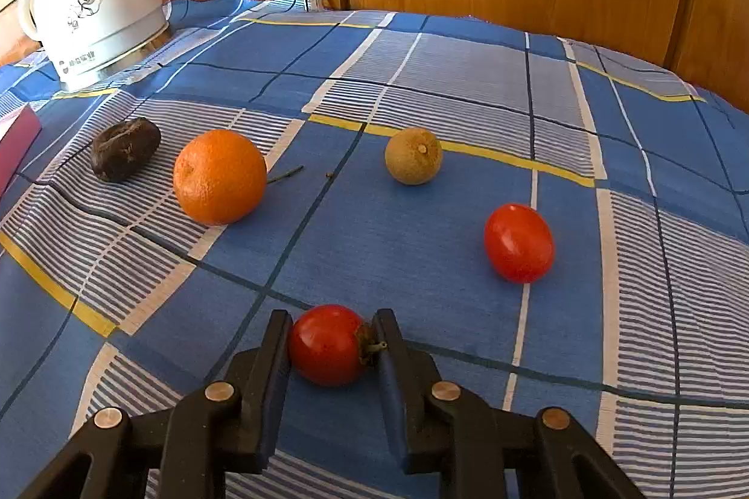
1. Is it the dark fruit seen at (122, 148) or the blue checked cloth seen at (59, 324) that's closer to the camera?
For the dark fruit seen at (122, 148) versus the blue checked cloth seen at (59, 324), closer to the camera is the blue checked cloth.
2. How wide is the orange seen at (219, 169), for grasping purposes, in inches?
The estimated width of the orange seen at (219, 169) is 1.6 inches.
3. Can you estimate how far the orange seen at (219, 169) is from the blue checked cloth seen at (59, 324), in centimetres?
The actual distance between the blue checked cloth seen at (59, 324) and the orange seen at (219, 169) is close to 10.1 centimetres.
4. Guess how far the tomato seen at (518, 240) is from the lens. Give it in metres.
The tomato seen at (518, 240) sits 0.120 metres from the camera.
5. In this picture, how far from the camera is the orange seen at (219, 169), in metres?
Measured from the camera, the orange seen at (219, 169) is 0.140 metres away.
